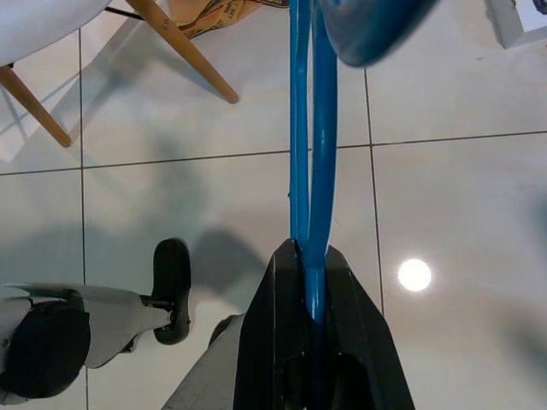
What is the true 3D distance from the spot at (468, 237) to the spot at (243, 332)?

0.607 m

Please tell me the depth of the spot at (243, 332) as seen from the camera.

0.072 m

Estimate the distance between the camera and the spot at (501, 13).

0.556 m

